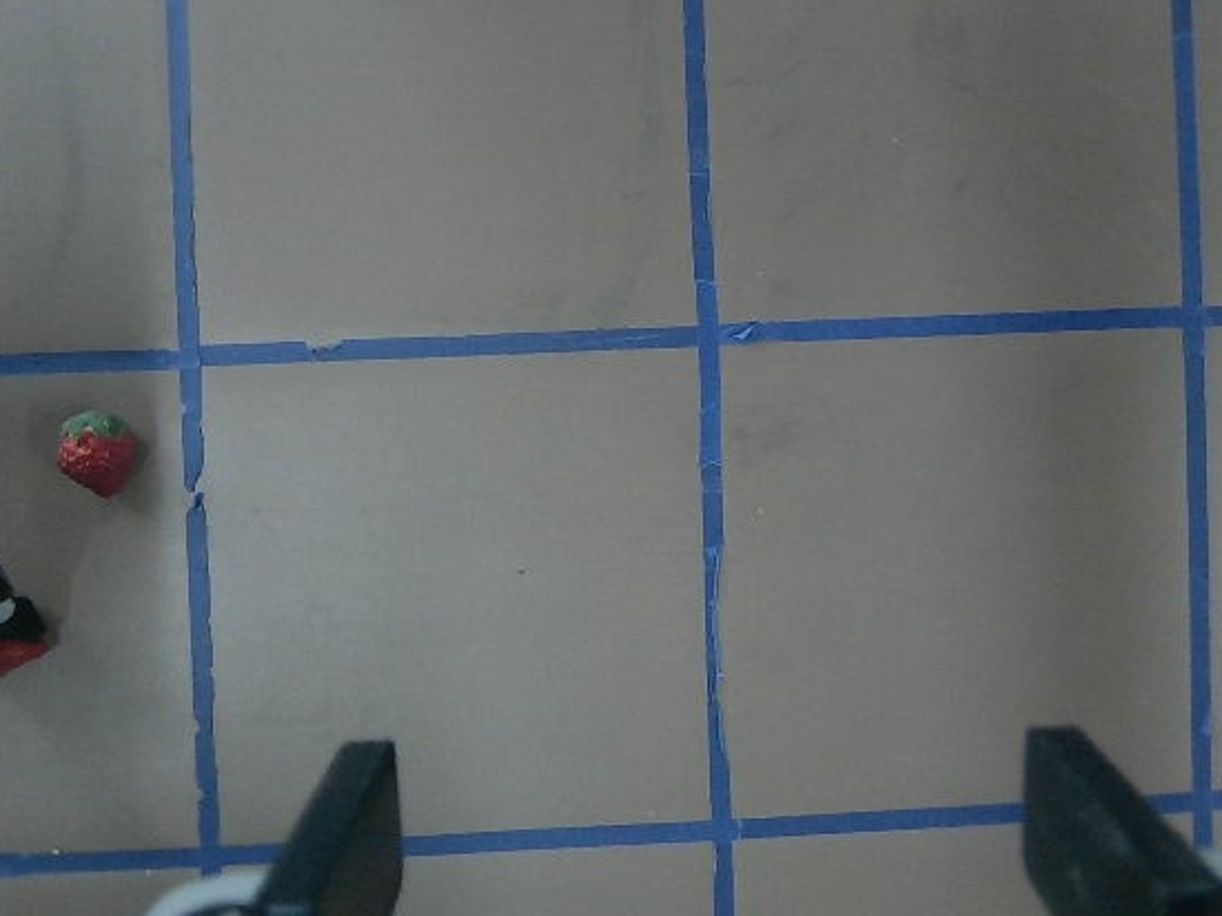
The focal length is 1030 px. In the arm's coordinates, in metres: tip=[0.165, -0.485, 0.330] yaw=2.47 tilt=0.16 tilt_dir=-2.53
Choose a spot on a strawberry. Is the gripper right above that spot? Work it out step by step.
Strawberry: pixel (98, 440)
Where the gripper would land: (631, 539)
Gap right in the image ≈ -0.236 m
Gap up in the image ≈ 0.053 m
Image right, in the arm's axes = (cos(yaw), sin(yaw)) = (cos(2.47), sin(2.47)) = (-0.783, 0.622)
Image up, in the arm's axes = (-sin(yaw), cos(yaw)) = (-0.622, -0.783)
Move = gap right · image right + gap up · image up = -0.236 · (-0.783, 0.622) + 0.053 · (-0.622, -0.783) = (0.152, -0.188) m
New position = tip + move = (0.165, -0.485) + (0.152, -0.188) = (0.317, -0.673) m
Distance to move = √(0.152² + (-0.188)²) = 0.242 m
Lined up (within 0.02 m)? 0.242 ≥ 0.02, so no
